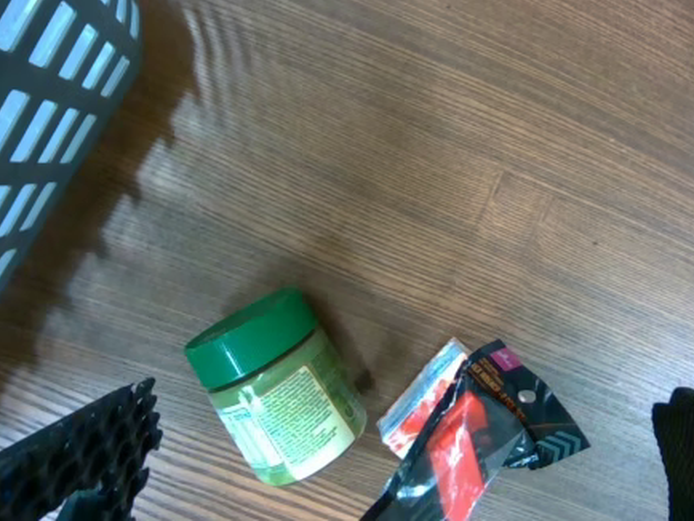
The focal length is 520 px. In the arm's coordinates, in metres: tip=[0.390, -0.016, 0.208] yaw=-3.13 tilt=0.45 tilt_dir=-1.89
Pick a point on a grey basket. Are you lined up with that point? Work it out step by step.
Grey basket: pixel (18, 47)
Spot straight below the gripper: (347, 277)
Offset right in the image ≈ -0.107 m
Offset up in the image ≈ 0.088 m
Image right, in the arm's axes = (cos(yaw), sin(yaw)) = (cos(-3.13), sin(-3.13)) = (-1.000, -0.012)
Image up, in the arm's axes = (-sin(yaw), cos(yaw)) = (0.012, -1.000)
Move = offset right * image right + offset up * image up = -0.107 * (-1.000, -0.012) + 0.088 * (0.012, -1.000) = (0.108, -0.087) m
New position = tip + move = (0.390, -0.016) + (0.108, -0.087) = (0.498, -0.103) m
Distance to move = sqrt(0.108^2 + (-0.087)^2) = 0.139 m
Lined up (within 0.02 m)? 0.139 >= 0.02, so no
